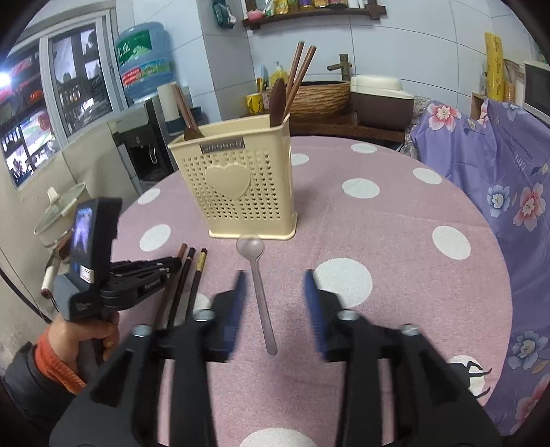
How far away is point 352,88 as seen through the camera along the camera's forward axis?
0.587 meters

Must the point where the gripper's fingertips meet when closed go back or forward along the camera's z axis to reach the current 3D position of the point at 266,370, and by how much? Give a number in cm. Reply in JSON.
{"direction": "forward", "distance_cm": 3.5}

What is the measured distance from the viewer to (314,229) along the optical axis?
0.301 meters

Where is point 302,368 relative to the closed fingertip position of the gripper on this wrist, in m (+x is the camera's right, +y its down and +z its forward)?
(0.024, 0.100, 0.032)

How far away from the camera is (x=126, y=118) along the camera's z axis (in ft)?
2.389

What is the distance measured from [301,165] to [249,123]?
0.224 meters

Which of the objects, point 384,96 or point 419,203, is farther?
point 384,96

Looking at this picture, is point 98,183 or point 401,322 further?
point 98,183

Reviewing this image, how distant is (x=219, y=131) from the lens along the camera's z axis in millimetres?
267

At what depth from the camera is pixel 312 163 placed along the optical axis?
0.462 metres

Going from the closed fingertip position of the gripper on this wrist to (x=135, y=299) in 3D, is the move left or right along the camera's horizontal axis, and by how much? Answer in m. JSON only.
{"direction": "left", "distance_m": 0.128}

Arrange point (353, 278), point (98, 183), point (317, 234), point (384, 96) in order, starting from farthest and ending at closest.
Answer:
point (98, 183), point (384, 96), point (317, 234), point (353, 278)

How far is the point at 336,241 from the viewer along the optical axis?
0.909 feet

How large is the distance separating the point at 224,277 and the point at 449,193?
43.4cm

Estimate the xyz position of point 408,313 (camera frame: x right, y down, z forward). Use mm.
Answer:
(143, 98, 179)

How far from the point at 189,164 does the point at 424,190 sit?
403 millimetres

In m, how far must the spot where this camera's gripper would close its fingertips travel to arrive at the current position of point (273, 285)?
0.117

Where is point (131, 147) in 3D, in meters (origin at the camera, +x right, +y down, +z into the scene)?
(-0.750, -0.388, 0.866)

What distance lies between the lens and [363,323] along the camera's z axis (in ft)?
0.216

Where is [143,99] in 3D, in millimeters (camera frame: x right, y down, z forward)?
(-612, -570, 715)

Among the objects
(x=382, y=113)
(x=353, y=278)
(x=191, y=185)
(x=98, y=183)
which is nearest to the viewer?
(x=353, y=278)

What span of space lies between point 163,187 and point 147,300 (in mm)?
352

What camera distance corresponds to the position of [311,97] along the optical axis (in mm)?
680

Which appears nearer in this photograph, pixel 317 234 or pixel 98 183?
pixel 317 234

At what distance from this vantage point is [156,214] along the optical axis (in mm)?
405

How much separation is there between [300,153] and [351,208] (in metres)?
0.249

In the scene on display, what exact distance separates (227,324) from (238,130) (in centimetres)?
25.2
